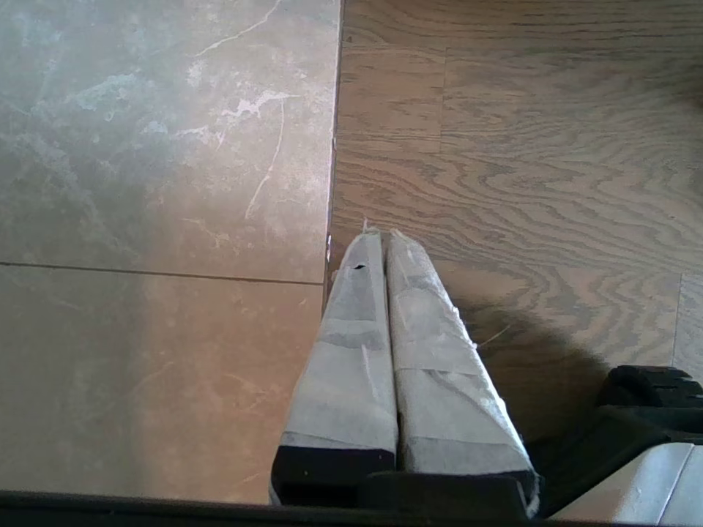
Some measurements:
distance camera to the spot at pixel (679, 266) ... 0.589 m
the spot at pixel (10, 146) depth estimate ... 0.584 m
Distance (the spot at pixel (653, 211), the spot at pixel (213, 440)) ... 0.618 m
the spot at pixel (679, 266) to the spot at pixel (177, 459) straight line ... 0.676 m
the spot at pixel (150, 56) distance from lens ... 0.580 m
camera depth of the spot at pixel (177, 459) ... 0.596 m
